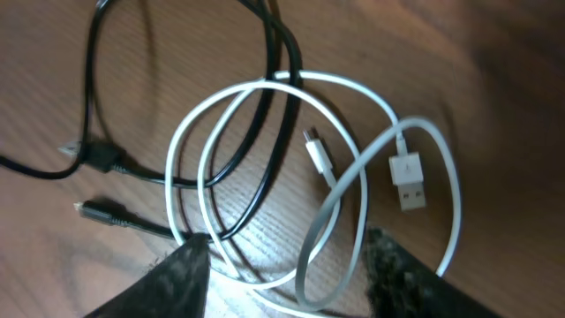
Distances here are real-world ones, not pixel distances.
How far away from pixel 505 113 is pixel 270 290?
14.8 cm

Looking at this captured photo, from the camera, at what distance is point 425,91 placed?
143mm

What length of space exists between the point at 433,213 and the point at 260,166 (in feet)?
0.30

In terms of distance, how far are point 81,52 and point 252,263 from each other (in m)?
0.18

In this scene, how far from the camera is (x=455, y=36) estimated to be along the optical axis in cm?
14.1

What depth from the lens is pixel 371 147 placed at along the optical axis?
0.15m

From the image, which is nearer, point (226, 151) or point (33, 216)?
point (226, 151)

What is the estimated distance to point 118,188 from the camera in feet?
0.59

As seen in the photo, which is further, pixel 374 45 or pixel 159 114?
pixel 159 114

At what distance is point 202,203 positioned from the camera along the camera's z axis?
0.529 feet

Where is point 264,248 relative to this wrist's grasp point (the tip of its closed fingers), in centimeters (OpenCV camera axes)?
(-0.8, 1.5, 6.4)

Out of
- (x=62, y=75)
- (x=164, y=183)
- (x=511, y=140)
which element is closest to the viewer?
(x=511, y=140)

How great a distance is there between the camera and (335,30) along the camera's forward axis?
0.15m

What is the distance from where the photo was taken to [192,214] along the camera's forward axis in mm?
169

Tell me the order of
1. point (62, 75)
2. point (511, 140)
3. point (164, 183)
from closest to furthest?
point (511, 140) < point (164, 183) < point (62, 75)

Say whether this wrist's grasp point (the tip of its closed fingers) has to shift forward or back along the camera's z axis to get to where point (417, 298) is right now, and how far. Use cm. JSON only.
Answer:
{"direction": "back", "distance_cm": 3.6}

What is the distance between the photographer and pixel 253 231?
0.526 feet

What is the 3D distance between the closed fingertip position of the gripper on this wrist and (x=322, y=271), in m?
0.07

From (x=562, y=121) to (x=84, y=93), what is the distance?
0.27 meters

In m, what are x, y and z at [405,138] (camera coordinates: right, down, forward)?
(0.064, -0.010, 0.145)

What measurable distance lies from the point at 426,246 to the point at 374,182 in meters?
0.04

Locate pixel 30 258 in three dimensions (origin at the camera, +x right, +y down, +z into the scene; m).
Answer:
(-0.172, 0.069, 0.195)

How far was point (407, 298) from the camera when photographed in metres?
0.06

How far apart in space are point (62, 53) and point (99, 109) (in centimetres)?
5.1

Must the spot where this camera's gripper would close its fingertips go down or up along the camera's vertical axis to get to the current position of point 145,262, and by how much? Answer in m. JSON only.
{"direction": "down", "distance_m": 0.030}

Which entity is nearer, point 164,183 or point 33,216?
point 164,183

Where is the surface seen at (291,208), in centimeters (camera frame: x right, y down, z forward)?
(0.7, 2.7, 15.6)
